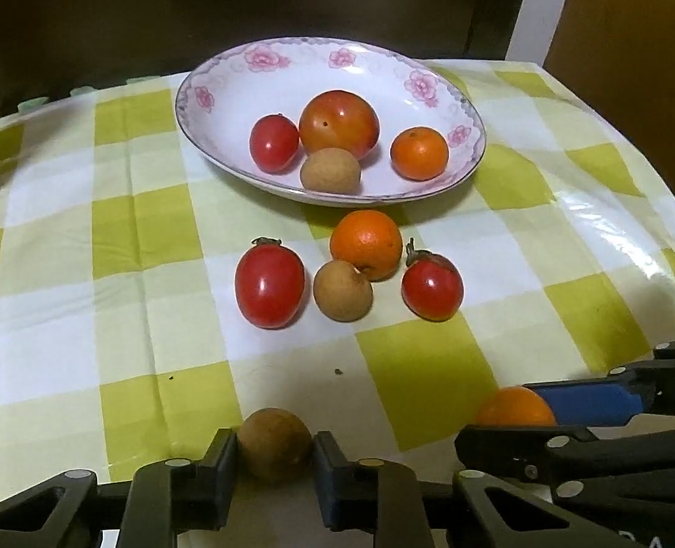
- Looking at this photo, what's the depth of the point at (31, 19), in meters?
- I'd say 0.246m.
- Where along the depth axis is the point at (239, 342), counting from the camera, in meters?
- It's about 0.190m away.
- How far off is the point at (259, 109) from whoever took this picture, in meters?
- Looks like 0.287m.
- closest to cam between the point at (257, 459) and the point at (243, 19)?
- It's the point at (257, 459).
